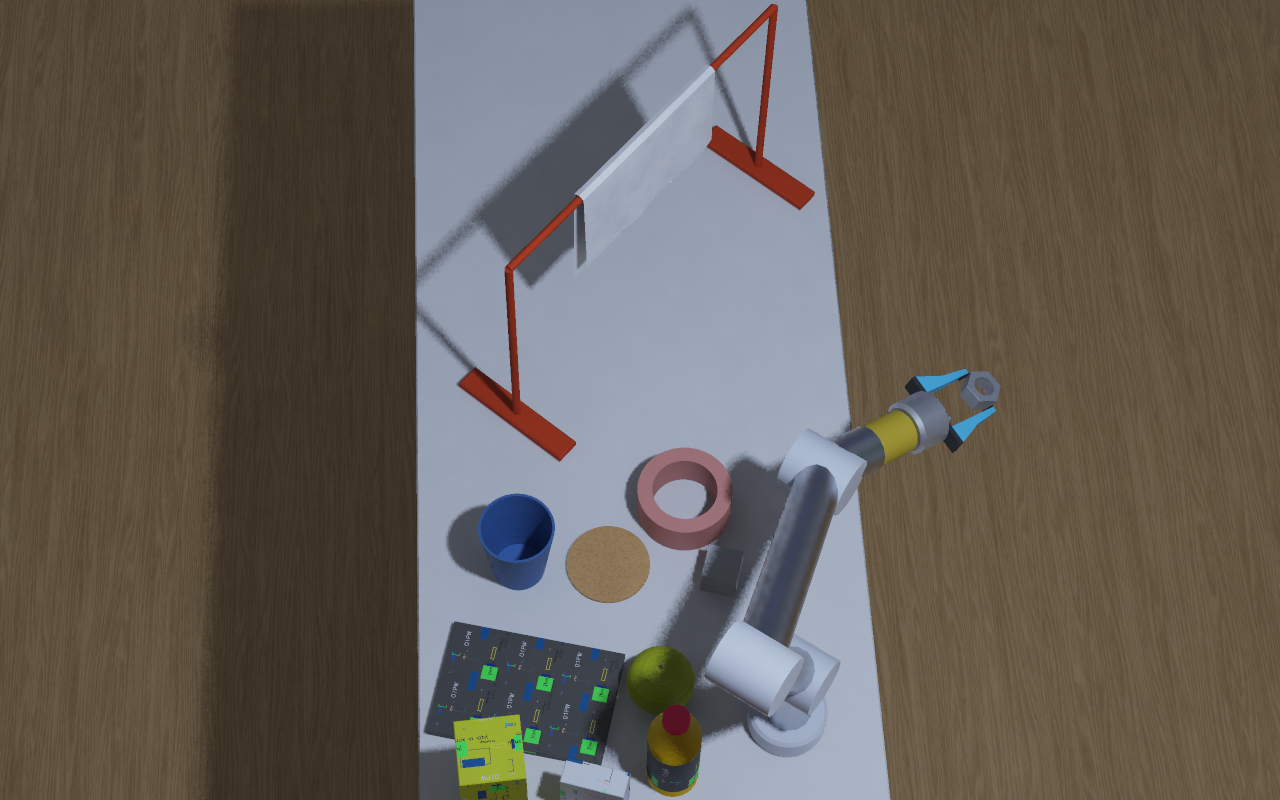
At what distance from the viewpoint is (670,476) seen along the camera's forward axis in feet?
9.491

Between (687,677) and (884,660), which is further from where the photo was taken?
(884,660)

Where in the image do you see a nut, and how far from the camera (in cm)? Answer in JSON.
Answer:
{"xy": [974, 396], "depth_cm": 276.3}

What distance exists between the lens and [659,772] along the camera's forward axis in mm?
2661

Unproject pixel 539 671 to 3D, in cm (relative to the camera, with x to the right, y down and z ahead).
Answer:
(-11.4, 30.8, 277.4)

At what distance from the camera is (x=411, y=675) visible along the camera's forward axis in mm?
3799

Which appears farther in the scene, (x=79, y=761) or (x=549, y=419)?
(x=79, y=761)

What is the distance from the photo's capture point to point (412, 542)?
153.94 inches

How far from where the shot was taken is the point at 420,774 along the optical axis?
8.932ft

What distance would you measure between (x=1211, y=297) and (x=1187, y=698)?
0.741 m

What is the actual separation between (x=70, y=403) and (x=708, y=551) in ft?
5.205

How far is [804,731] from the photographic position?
271.7 centimetres

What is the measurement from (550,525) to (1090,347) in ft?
5.255

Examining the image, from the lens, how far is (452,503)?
2.887 metres

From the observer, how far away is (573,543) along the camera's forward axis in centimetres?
285.9

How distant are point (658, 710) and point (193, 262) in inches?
68.37

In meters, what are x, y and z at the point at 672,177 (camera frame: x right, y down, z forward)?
(0.038, -0.261, 2.867)

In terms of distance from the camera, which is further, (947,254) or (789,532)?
(947,254)
